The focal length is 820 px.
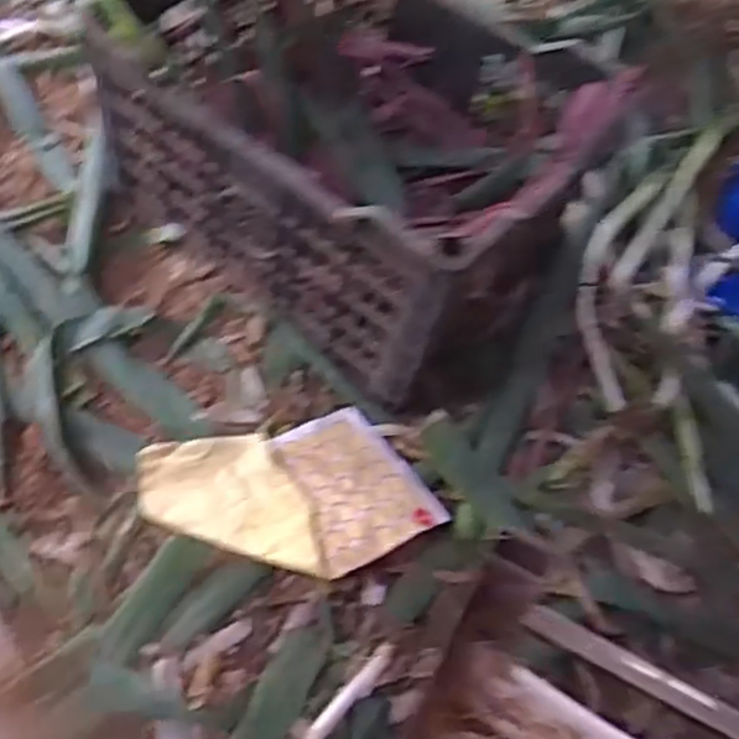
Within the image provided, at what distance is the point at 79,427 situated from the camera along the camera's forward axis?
2.628 ft

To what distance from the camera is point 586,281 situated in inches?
39.37

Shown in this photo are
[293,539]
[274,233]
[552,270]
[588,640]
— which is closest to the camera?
[588,640]

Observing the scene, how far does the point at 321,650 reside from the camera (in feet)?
2.46

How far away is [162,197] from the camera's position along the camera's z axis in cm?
93.2

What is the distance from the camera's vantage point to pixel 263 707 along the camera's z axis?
0.72m

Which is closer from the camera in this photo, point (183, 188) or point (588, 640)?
point (588, 640)

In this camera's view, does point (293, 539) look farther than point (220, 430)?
No

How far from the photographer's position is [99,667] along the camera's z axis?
68.4 centimetres

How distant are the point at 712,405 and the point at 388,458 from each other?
0.37 meters

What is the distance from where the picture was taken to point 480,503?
0.83 m

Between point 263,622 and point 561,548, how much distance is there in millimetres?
287

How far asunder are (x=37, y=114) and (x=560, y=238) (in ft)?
2.20

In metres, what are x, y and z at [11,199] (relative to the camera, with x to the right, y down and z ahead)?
(-0.438, -0.207, 0.954)

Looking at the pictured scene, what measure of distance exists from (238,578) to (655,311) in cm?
57.0

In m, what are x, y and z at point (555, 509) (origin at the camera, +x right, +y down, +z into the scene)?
(0.178, 0.136, 0.847)

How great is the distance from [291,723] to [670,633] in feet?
1.25

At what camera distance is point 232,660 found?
0.75m

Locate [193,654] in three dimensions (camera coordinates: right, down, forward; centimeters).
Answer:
(-16.0, 25.3, 73.7)

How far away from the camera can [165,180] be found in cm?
89.0

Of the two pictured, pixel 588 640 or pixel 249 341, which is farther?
pixel 249 341

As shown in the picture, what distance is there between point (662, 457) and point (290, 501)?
15.42 inches

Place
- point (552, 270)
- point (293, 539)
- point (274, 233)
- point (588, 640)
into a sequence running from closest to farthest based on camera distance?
1. point (588, 640)
2. point (293, 539)
3. point (274, 233)
4. point (552, 270)
